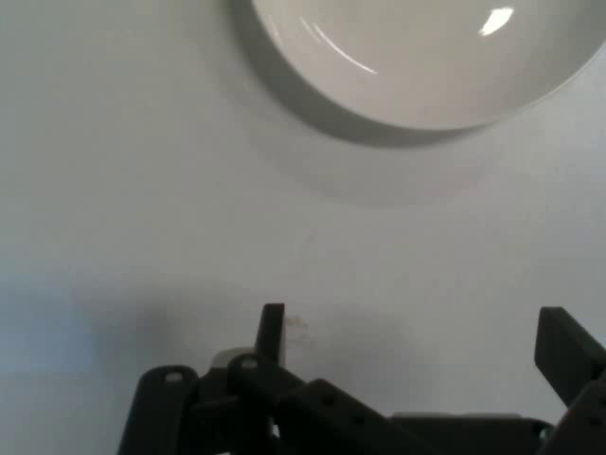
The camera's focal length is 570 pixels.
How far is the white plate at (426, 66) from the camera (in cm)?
26.3
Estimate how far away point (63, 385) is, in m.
0.30
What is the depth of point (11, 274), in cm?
30.1
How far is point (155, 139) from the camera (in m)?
0.29
